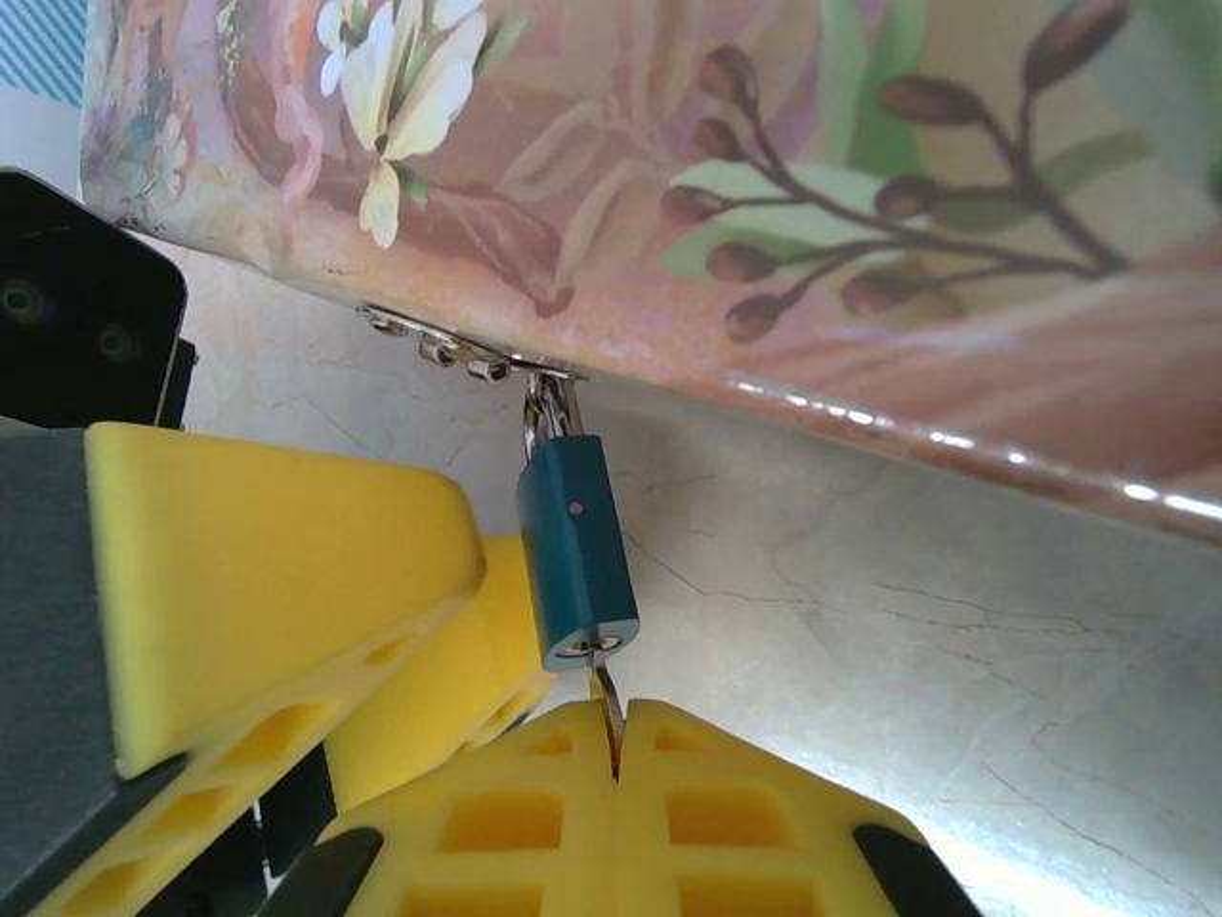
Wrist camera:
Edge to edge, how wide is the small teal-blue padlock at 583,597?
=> My estimate is 1.3 cm.
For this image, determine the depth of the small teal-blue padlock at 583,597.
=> The camera is 8.7 cm from the small teal-blue padlock at 583,597.
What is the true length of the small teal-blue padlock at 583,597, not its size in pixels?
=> I'd say 3.7 cm.
